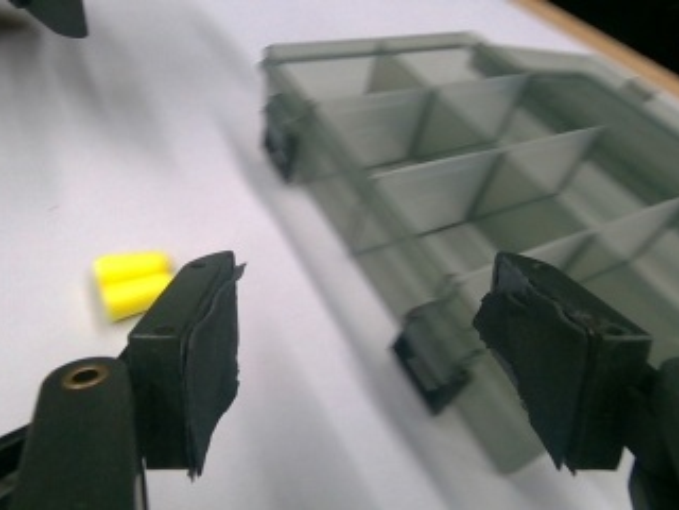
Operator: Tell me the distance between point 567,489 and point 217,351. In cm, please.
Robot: roughly 12.4 cm
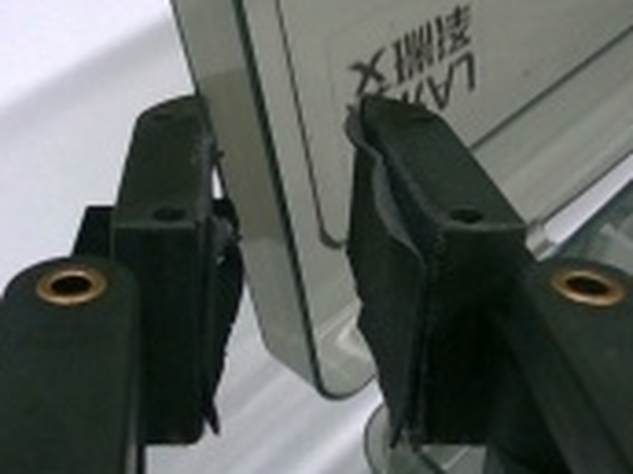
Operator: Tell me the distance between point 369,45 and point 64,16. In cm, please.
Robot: roughly 14.7 cm
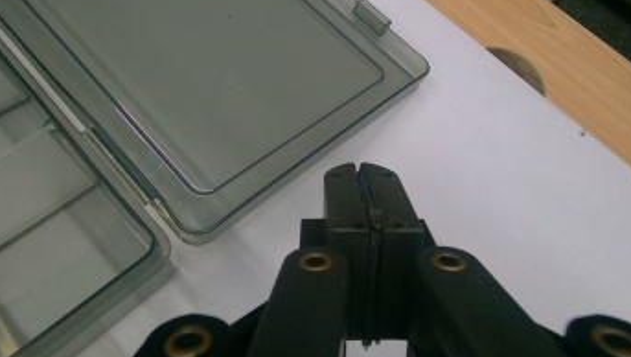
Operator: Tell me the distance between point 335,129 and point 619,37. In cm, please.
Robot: roughly 150.3 cm
